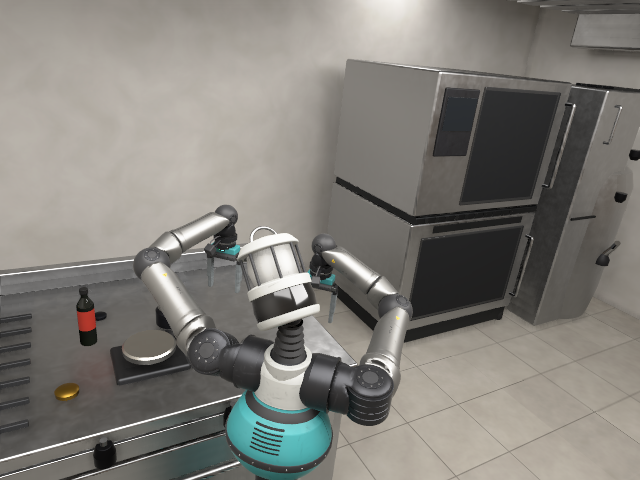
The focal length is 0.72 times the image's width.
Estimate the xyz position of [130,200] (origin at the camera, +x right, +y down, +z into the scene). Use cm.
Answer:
(-142.3, -29.7, 350.8)

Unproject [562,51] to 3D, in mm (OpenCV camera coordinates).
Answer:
(2374, -1845, 4574)

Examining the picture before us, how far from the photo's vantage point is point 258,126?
3770 millimetres

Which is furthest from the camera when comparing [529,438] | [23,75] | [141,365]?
[23,75]

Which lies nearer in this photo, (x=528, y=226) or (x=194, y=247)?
(x=528, y=226)

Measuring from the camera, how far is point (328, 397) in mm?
966

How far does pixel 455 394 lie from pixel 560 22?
3.784 metres

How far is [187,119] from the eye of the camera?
11.431ft

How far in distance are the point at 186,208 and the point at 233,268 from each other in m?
1.570

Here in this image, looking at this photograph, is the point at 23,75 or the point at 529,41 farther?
the point at 529,41

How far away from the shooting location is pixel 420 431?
267.7 cm

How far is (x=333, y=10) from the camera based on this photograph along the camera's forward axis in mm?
3705

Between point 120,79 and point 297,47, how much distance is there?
1350 millimetres

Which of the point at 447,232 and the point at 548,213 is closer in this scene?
the point at 447,232

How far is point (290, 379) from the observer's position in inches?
37.90

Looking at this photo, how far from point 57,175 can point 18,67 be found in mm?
705

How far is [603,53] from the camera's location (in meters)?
4.241

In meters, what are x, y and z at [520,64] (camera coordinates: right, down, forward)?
(2.097, -1.836, 4.887)

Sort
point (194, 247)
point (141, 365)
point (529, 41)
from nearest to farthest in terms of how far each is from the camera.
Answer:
point (141, 365), point (194, 247), point (529, 41)

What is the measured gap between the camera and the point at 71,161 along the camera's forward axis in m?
3.220

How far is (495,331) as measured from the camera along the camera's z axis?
3.773 metres

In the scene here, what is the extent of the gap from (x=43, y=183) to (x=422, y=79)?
2596 millimetres

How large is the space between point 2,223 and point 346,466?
8.939ft
